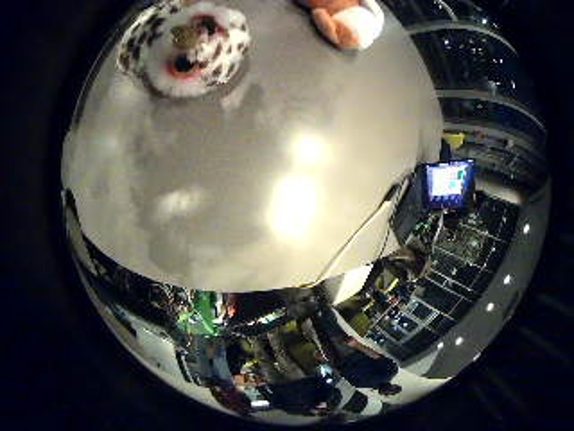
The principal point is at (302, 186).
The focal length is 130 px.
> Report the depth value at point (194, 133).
0.112 m.
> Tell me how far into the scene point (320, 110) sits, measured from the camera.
0.179 m.
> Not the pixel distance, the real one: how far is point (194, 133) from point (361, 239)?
0.390 m.
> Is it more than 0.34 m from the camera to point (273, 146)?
No.
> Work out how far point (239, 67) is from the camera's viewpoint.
0.115 m.
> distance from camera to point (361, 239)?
0.316 m.
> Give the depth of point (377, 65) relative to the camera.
0.219 m.
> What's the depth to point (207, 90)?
0.088 m.
